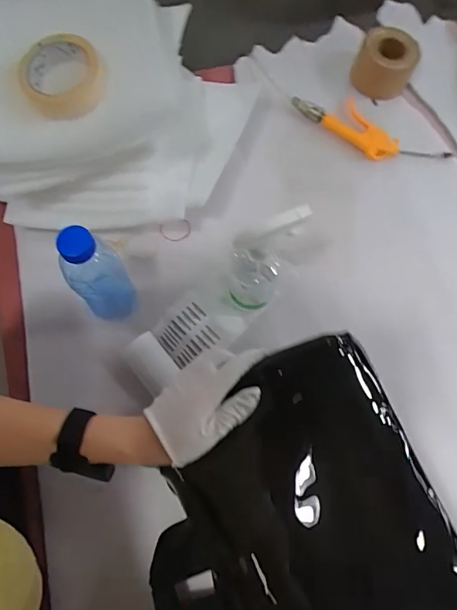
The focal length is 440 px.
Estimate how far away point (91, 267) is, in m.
0.566
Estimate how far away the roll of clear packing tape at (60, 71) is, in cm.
56.1
